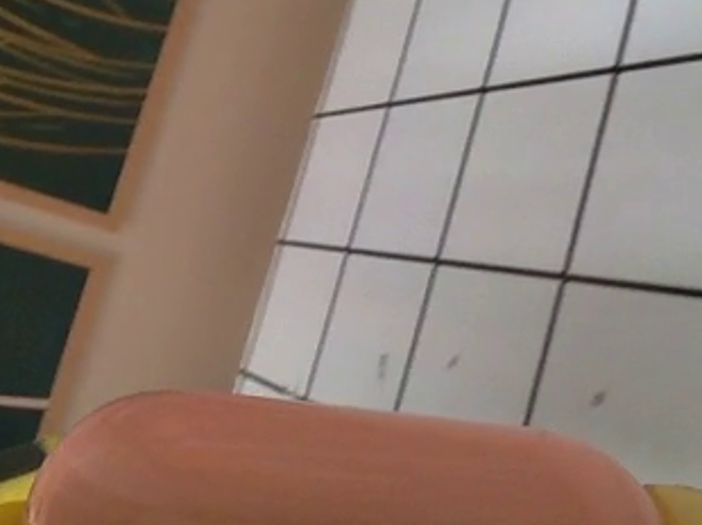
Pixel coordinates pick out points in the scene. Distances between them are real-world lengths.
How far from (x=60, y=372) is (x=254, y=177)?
21.8cm

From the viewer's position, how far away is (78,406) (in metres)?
0.686

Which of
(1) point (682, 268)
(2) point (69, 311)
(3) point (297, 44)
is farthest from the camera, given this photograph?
(3) point (297, 44)

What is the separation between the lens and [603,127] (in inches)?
16.25

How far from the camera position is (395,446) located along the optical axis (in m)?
0.079

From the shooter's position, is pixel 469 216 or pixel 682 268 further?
pixel 469 216

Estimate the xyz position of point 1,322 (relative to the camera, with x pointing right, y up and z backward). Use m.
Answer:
(-0.259, -0.044, -0.655)

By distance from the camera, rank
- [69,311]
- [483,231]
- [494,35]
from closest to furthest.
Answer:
[483,231] → [494,35] → [69,311]

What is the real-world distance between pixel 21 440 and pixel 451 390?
37.3 centimetres

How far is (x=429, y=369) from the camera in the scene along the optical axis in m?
0.474

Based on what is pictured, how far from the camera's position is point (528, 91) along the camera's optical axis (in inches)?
18.40

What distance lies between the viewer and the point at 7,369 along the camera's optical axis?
660mm

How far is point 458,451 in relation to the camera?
8.0 cm

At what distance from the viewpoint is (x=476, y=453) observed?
0.080 meters

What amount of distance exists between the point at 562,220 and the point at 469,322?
0.073 m

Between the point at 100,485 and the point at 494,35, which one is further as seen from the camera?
the point at 494,35

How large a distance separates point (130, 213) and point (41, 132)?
9.1 cm

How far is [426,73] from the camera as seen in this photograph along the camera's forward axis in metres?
0.560

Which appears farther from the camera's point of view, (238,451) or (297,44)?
(297,44)

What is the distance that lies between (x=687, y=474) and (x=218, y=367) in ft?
1.542

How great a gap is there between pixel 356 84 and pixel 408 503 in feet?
1.914

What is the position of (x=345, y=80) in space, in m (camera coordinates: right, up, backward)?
(-0.005, 0.135, -0.657)

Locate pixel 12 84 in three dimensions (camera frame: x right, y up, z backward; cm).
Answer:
(-25.0, 13.1, -64.6)
